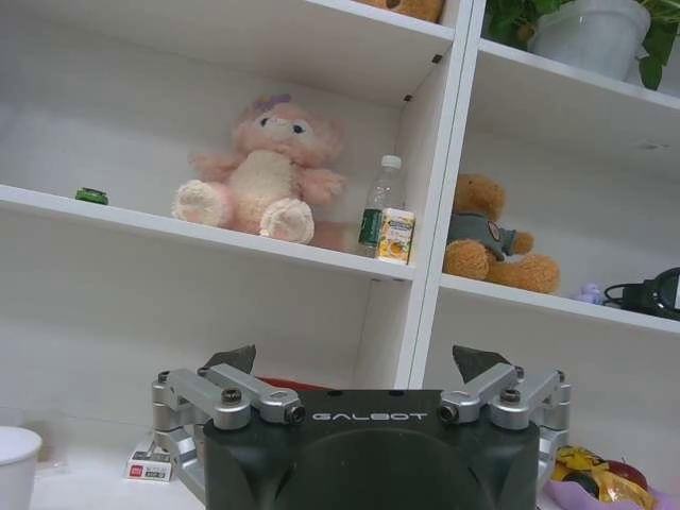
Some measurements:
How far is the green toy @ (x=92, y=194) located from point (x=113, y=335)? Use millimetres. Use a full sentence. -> The Euclidean distance from the green toy @ (x=92, y=194) to point (x=113, y=335) measures 280 mm.
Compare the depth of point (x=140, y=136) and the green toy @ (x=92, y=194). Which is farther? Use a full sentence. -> As for point (x=140, y=136) and the green toy @ (x=92, y=194), the farther away is point (x=140, y=136).
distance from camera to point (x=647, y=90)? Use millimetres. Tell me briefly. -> Measured from the camera, point (x=647, y=90) is 631 mm away.
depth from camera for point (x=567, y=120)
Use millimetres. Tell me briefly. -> The camera sees point (x=567, y=120) at a depth of 731 mm.
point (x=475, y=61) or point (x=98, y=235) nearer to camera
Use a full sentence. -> When point (x=475, y=61) and point (x=98, y=235) are compared by distance to the camera, the closer is point (x=475, y=61).
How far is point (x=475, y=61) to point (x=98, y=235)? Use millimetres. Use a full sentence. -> The segment joining point (x=475, y=61) and point (x=98, y=235) has a length of 665 mm.
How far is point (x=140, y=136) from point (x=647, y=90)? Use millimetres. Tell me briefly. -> The distance from point (x=140, y=136) to point (x=647, y=90) is 828 mm.
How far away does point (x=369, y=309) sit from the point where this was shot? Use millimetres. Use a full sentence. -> From where the picture was taken, point (x=369, y=309) is about 758 mm away.
